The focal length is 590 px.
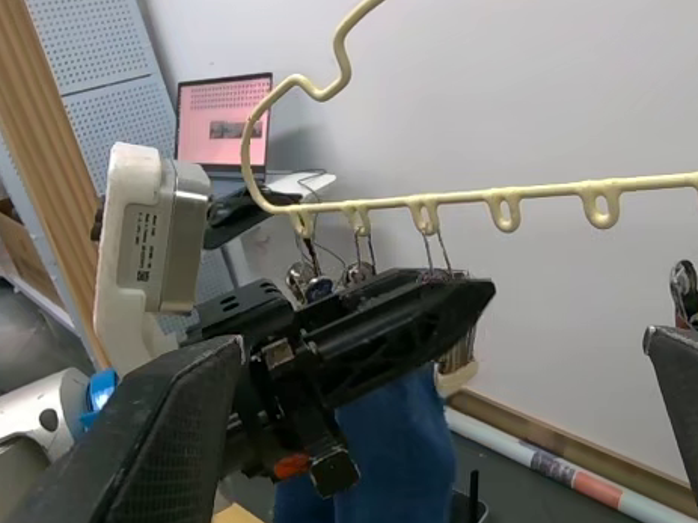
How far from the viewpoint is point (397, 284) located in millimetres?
221

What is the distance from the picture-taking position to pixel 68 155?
0.480 metres

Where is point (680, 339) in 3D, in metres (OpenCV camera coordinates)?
(0.054, 0.013, 0.091)

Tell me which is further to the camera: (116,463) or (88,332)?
(88,332)

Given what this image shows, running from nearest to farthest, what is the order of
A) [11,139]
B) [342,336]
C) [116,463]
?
[116,463], [342,336], [11,139]

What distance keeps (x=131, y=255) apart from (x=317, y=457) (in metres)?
0.085

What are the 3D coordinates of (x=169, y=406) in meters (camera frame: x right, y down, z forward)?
(-0.023, 0.018, 0.075)

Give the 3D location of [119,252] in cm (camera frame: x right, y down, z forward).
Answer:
(-6.1, -0.2, 16.3)

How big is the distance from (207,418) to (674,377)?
0.075 metres

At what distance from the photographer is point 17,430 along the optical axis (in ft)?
0.694

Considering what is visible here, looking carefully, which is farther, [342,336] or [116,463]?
[342,336]

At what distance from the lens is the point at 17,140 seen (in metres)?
0.461

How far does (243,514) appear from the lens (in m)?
0.439

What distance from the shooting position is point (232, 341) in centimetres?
10.4

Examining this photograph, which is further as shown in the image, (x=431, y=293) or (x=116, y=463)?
(x=431, y=293)

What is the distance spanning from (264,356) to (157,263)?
0.155 ft

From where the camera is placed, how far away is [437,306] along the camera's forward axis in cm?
20.5

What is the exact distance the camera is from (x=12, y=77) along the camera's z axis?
1.464 ft

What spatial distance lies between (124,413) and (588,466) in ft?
4.124

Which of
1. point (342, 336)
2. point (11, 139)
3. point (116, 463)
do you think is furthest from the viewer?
point (11, 139)

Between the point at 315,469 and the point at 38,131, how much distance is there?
390 mm

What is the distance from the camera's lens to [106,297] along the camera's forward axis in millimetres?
165
